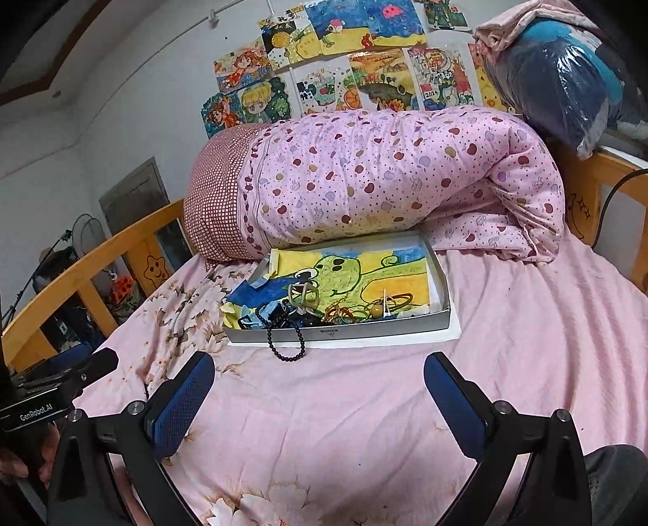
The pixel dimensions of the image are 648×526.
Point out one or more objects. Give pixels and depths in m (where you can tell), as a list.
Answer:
- shallow grey box (389, 329): 0.316 m
- black bead bracelet (285, 341)
- rolled pink quilt (385, 177): 0.411 m

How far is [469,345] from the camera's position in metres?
0.255

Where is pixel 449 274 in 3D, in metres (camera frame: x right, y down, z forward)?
(0.219, 0.016, 0.399)

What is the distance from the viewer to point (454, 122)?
357 millimetres

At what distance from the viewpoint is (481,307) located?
0.978 feet

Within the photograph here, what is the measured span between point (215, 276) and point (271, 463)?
52.2cm

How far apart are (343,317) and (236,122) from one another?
46.91 inches

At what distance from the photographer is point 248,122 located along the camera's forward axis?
1101mm

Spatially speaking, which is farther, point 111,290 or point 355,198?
point 111,290

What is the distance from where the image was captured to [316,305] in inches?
16.62

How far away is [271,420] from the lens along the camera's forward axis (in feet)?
0.800

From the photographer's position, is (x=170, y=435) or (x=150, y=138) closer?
(x=170, y=435)

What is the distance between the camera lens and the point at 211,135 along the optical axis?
1159mm

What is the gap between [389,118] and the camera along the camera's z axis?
1.612 feet

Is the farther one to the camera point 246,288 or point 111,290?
point 111,290

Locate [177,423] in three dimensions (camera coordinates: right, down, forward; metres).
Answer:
(-0.050, 0.054, 0.062)

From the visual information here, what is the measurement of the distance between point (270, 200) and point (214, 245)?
230mm

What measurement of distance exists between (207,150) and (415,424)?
84.5 centimetres
